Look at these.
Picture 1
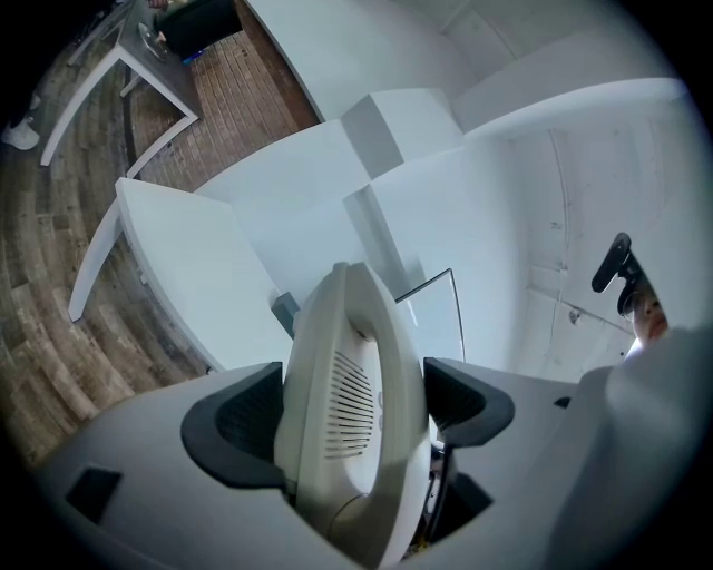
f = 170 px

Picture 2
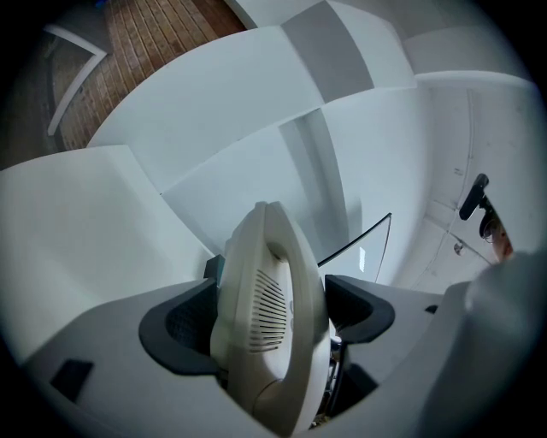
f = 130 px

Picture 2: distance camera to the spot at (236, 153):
0.521 meters
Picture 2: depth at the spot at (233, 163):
0.539 meters
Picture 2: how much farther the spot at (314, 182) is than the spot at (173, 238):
0.319 meters
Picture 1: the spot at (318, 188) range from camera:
0.465 meters
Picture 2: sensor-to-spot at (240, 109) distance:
0.314 meters
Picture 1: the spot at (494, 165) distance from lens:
0.459 meters
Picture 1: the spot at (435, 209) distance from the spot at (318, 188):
0.416 meters
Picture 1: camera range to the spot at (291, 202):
0.469 meters
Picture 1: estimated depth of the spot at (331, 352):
0.095 meters
